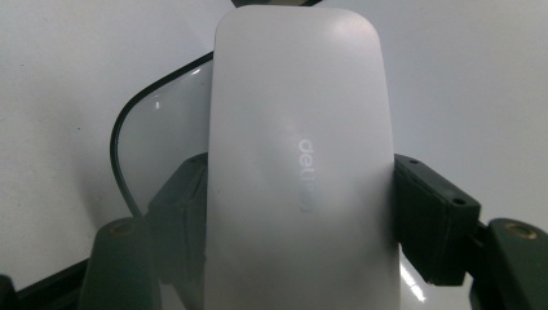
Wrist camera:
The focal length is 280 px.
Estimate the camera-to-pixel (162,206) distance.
0.06 m
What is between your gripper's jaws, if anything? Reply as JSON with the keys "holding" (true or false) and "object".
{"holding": true, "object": "smooth white object with rounded corners"}
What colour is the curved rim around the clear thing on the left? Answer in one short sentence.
The curved rim is black.
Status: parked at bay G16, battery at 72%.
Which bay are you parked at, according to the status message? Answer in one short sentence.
I am parked at bay G16.
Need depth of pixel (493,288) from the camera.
0.06 m
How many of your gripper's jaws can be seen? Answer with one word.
Two
